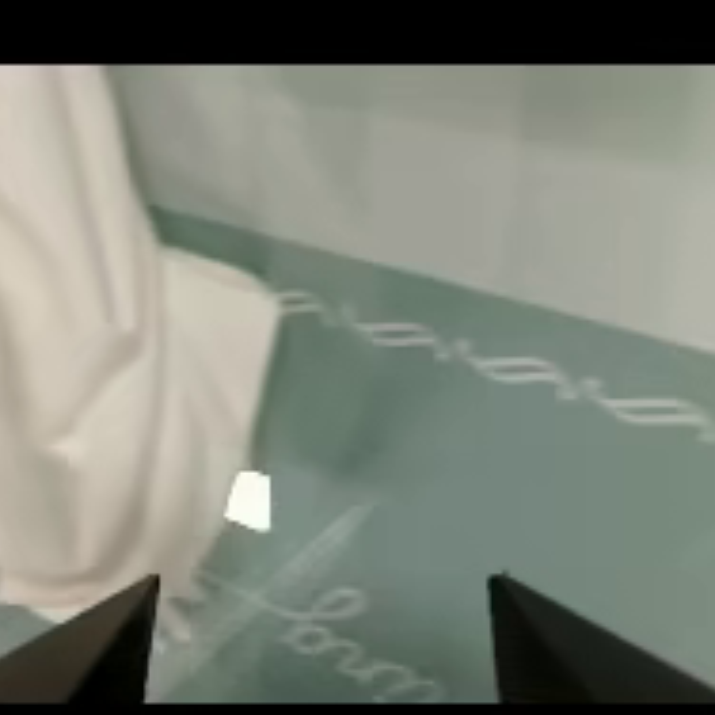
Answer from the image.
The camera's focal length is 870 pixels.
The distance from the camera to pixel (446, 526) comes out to 26.4 cm.
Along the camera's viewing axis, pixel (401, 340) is 25.3 cm out.
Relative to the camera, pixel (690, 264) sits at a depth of 21.1 cm.
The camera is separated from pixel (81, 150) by 27.5 cm.
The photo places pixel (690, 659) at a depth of 23.8 cm.
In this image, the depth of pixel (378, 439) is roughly 26.7 cm.
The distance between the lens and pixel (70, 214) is 27.9 cm.
